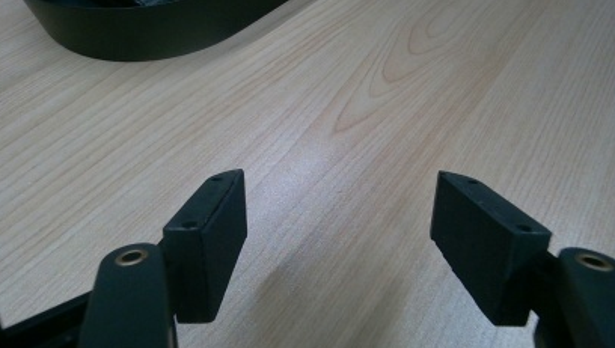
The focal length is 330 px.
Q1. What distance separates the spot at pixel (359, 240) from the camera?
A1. 5.0 in.

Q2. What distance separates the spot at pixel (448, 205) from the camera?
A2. 3.5 in.

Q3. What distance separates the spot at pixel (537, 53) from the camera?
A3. 7.5 in.

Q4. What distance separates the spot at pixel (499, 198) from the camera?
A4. 3.1 in.

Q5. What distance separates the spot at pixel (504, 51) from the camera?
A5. 7.5 in.

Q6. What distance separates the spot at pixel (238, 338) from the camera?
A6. 4.2 in.

